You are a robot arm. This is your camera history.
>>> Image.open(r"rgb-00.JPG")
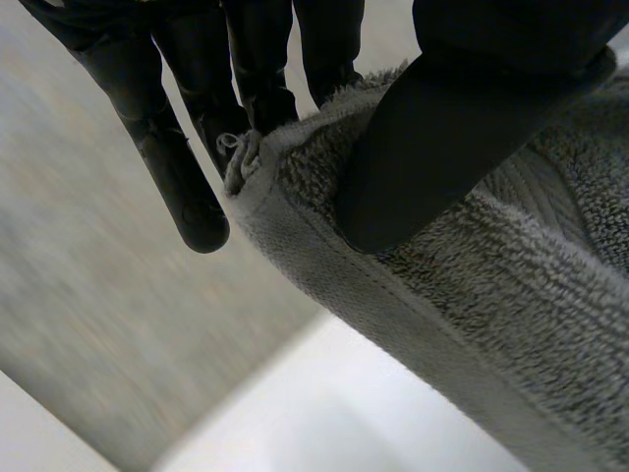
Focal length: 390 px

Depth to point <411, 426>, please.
14.0 inches

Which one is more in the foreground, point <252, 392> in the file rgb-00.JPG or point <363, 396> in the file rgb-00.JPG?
point <363, 396> in the file rgb-00.JPG

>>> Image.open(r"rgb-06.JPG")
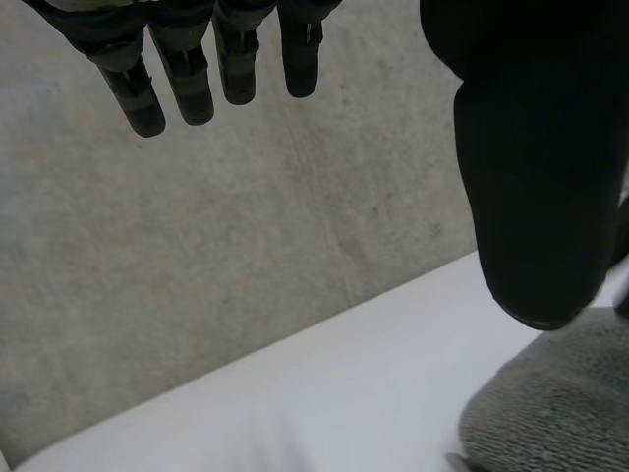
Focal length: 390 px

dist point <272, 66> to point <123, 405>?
23.6 inches

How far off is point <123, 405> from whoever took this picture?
23.4 inches

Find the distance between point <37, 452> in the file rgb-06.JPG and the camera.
22.1 inches

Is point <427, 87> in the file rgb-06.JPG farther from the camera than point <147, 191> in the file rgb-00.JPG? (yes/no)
yes

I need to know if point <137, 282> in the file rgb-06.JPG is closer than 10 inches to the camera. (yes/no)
no

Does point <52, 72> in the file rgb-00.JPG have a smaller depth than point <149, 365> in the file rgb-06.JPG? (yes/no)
yes

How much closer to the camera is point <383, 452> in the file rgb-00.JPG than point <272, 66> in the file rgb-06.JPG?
11.8 inches

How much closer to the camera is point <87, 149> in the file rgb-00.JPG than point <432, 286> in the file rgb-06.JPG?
6.3 inches

